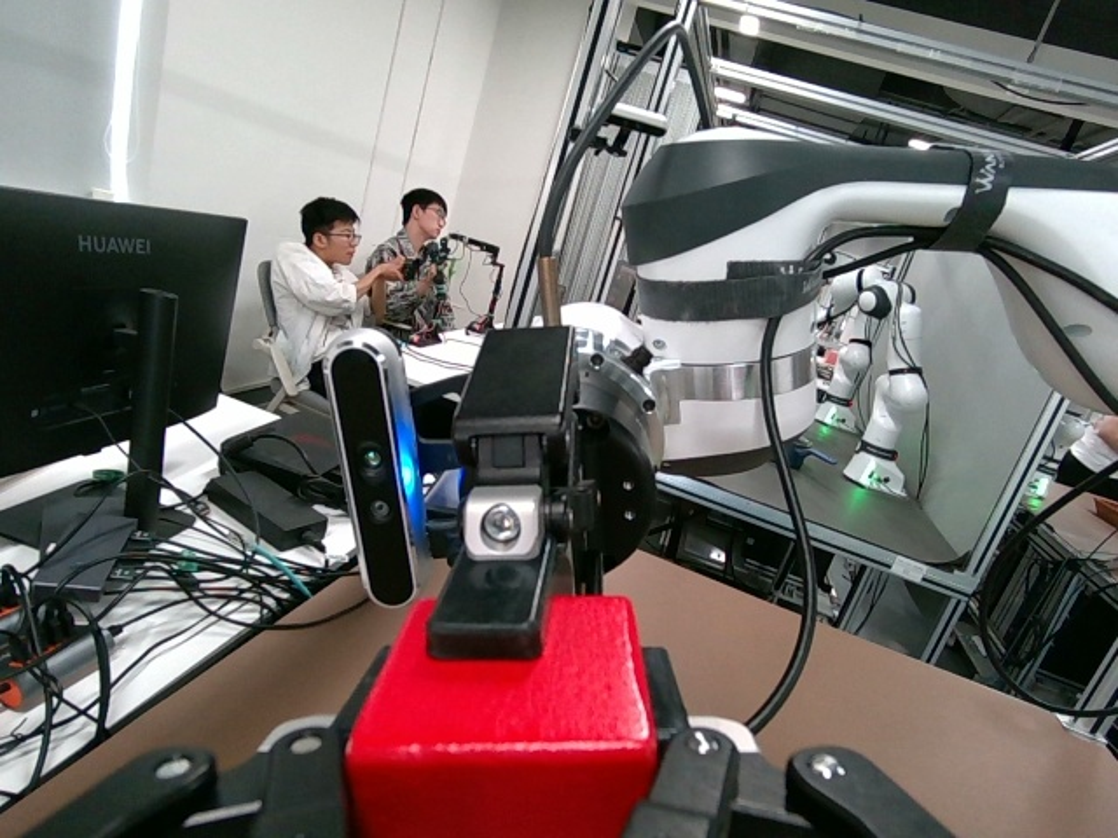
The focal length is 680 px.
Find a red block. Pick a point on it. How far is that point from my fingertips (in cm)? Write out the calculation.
Where the fingertips would meet: pixel (522, 681), depth: about 16.4 cm
Red block: pixel (467, 749), depth: about 10.3 cm
Forward = object depth - fingertip depth = 10.3 - 16.4 = -6.1 cm
Right of the fingertips: about -0.5 cm
Down from the fingertips: about -1.3 cm
Distance = sqrt(forward^2 + right^2 + down^2) = sqrt((-6.1)^2 + (-0.5)^2 + (-1.3)^2) = 6.3 cm
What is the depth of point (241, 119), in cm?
284.7
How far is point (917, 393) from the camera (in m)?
2.295
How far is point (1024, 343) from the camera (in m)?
0.345
